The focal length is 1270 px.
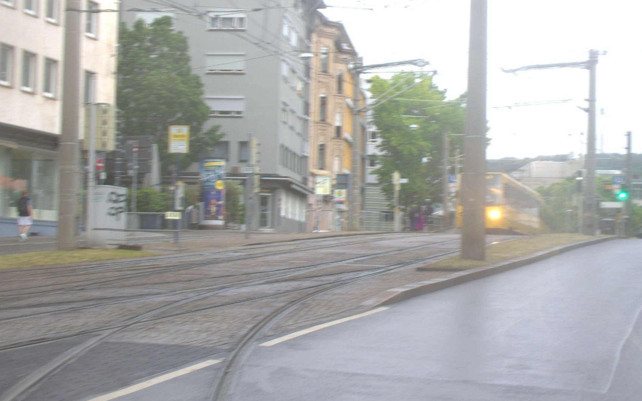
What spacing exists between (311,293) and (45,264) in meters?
8.50

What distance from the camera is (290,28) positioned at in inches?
3084

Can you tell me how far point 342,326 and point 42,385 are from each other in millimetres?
5033

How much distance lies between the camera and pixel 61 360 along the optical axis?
36.4 ft

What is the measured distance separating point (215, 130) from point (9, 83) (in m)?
35.5

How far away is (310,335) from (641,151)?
2726 inches

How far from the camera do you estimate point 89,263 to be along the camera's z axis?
25717mm

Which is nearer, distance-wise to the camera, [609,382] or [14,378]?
[14,378]

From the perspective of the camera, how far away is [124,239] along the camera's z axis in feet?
102

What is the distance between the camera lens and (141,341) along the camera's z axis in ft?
40.7

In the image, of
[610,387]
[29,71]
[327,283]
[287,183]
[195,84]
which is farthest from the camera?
[287,183]

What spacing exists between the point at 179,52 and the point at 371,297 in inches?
2244

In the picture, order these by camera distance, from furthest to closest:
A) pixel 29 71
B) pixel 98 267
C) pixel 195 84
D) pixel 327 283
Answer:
1. pixel 195 84
2. pixel 29 71
3. pixel 98 267
4. pixel 327 283

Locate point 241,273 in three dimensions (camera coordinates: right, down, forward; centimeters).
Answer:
(-145, 134, 2342)

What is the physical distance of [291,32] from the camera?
78.2 metres

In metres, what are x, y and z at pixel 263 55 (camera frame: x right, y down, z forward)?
(-3.51, -8.89, 78.38)

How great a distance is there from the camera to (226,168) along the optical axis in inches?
2734

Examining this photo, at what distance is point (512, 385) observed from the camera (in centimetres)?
1047

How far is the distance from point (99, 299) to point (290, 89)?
2423 inches

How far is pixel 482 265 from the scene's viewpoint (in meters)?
24.6

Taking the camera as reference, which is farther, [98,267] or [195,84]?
[195,84]

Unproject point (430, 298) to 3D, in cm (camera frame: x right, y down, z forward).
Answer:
(159, 141, 1859)
